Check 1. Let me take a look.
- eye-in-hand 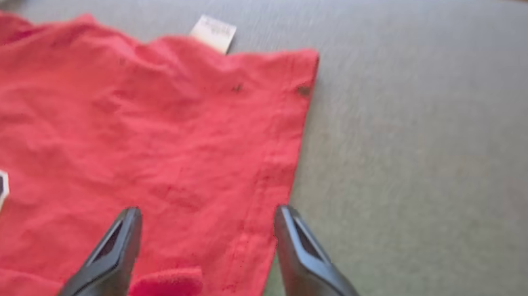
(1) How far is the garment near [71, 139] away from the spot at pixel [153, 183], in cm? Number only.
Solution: 5.8
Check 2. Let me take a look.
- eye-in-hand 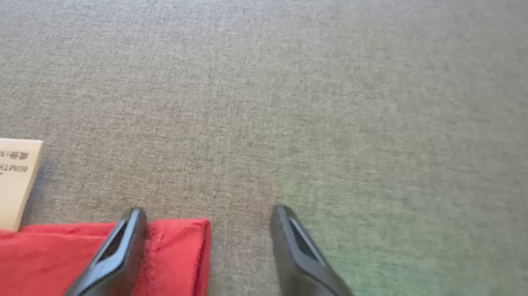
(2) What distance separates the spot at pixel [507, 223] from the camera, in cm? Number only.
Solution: 11.1
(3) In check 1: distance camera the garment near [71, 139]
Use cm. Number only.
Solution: 16.9
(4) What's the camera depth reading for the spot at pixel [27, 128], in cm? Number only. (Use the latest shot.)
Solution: 11.3
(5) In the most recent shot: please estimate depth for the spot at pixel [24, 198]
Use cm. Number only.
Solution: 9.1
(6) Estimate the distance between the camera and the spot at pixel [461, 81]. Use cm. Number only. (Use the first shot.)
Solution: 22.2
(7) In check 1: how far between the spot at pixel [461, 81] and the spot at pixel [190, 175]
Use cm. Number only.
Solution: 16.9
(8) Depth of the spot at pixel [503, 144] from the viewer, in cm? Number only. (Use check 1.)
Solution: 19.4
